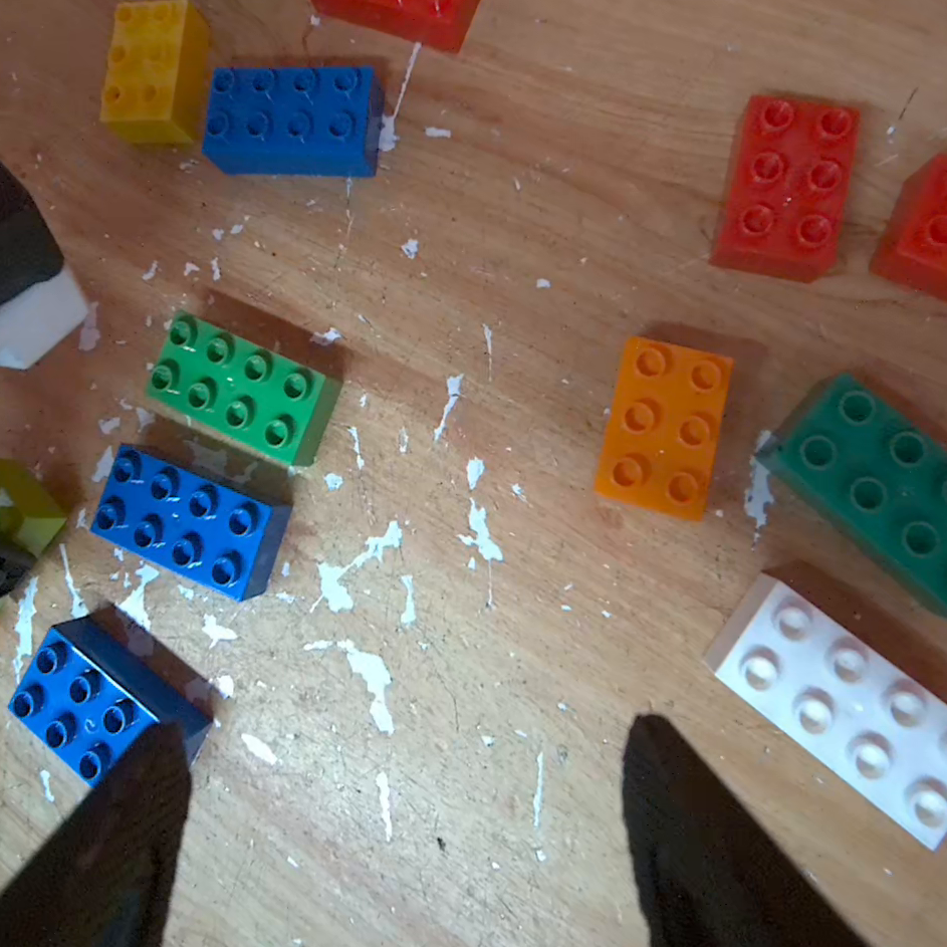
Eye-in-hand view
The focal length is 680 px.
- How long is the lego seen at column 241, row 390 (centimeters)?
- I'd put the lego seen at column 241, row 390 at 6.7 cm.
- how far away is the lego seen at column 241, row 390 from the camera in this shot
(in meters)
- The camera is 0.239 m from the lego seen at column 241, row 390.
